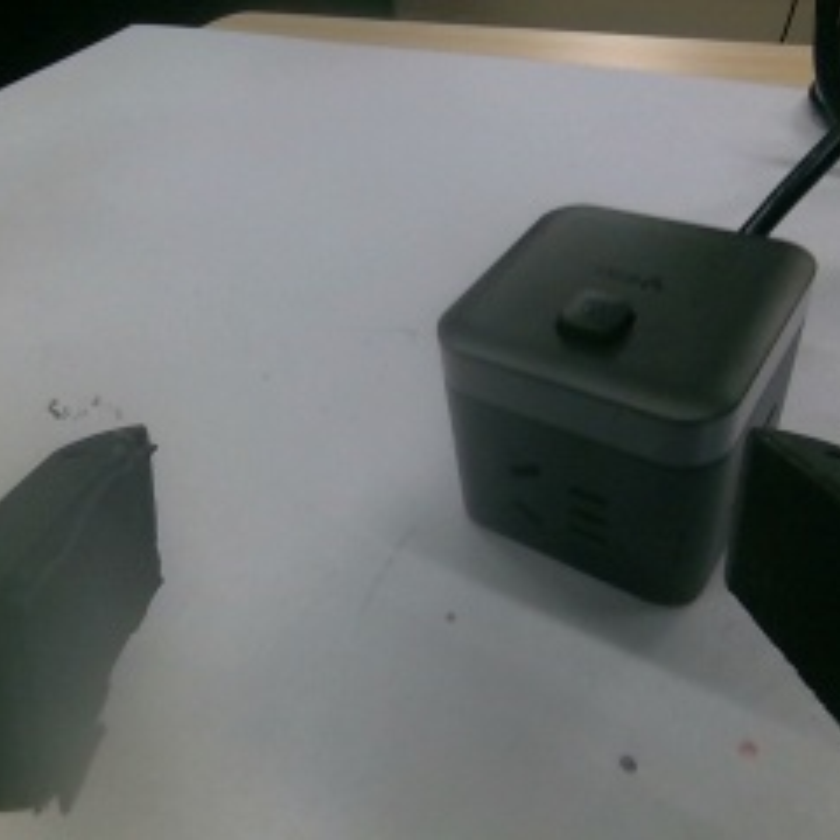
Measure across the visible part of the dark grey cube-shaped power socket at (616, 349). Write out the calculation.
Physical size ≈ 7.6 cm
Edges: (536, 546), (669, 222)
Size in pixels = √((669 - 536)² + (546 - 222)²) = 350 px
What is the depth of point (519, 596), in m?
0.17
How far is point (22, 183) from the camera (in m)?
0.40
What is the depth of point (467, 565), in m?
0.18
